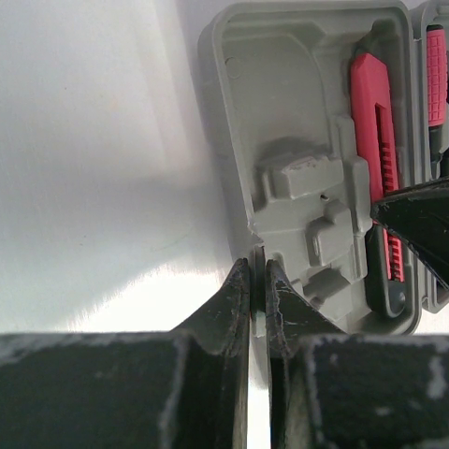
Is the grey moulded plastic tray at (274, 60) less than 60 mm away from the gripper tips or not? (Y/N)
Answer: N.
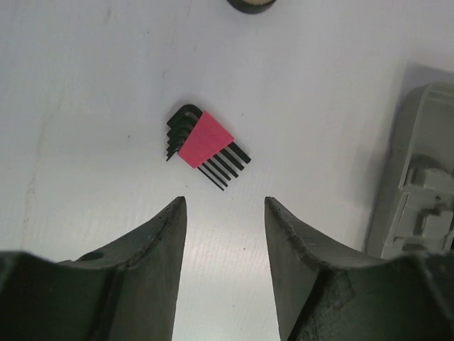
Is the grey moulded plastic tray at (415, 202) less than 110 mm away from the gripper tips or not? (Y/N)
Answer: N.
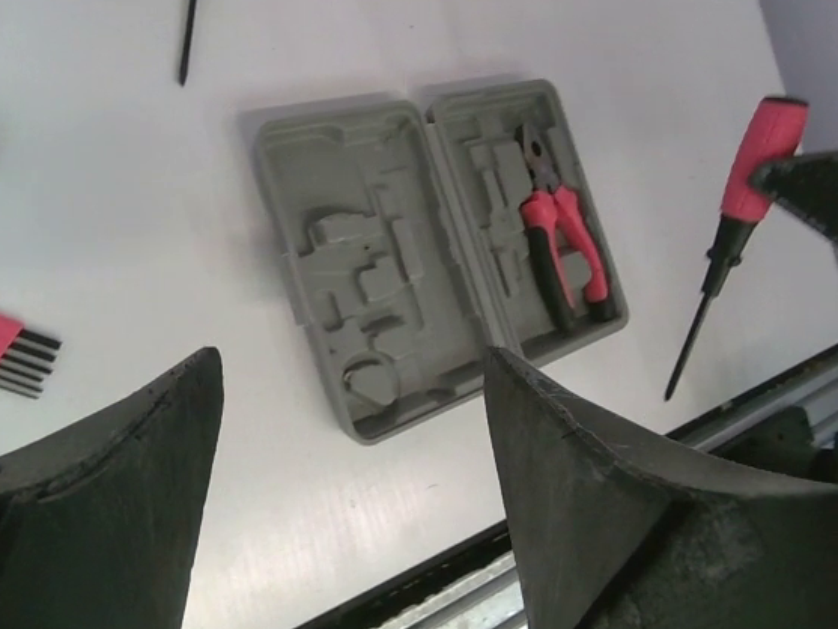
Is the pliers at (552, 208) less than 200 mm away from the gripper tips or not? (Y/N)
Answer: N.
